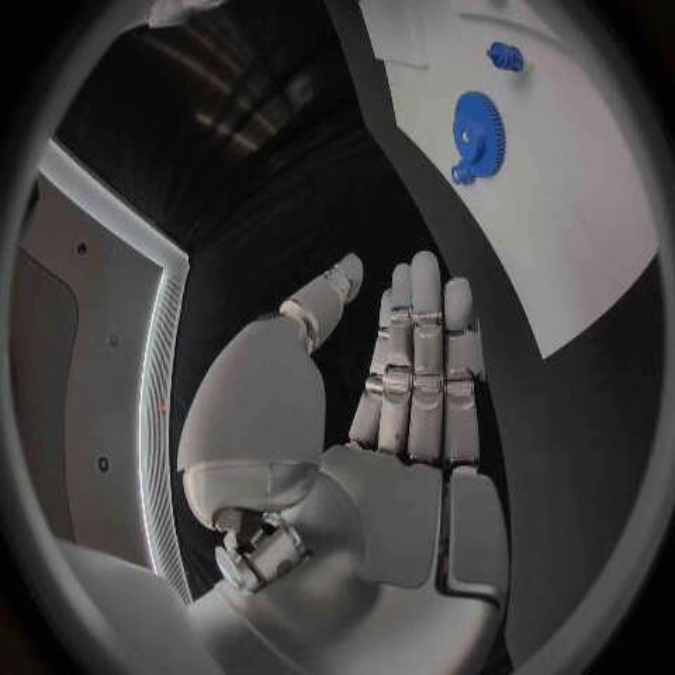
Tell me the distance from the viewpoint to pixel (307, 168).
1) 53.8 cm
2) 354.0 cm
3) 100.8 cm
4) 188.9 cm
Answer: 3)
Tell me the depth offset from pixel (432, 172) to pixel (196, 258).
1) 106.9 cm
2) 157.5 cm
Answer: 1)
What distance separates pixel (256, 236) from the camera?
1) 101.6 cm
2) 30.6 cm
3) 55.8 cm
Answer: 1)
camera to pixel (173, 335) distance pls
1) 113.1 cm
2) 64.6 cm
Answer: 1)
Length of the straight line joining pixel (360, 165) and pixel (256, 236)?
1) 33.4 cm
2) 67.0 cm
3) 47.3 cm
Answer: 2)
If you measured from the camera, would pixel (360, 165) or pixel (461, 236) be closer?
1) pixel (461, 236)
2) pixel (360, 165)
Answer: 1)
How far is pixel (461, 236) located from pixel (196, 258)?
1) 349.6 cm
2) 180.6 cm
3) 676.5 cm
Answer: 2)
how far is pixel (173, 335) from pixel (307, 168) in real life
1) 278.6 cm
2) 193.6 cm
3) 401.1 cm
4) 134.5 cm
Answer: 4)
